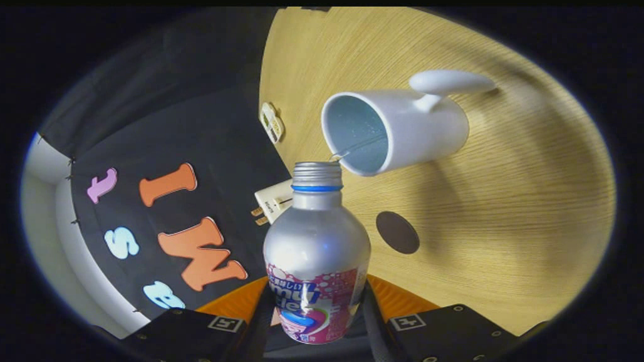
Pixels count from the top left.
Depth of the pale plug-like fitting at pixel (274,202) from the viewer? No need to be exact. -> roughly 19in
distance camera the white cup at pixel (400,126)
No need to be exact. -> roughly 4in
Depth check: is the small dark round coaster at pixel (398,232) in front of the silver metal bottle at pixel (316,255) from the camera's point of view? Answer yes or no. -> no
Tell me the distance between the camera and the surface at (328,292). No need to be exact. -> roughly 3in
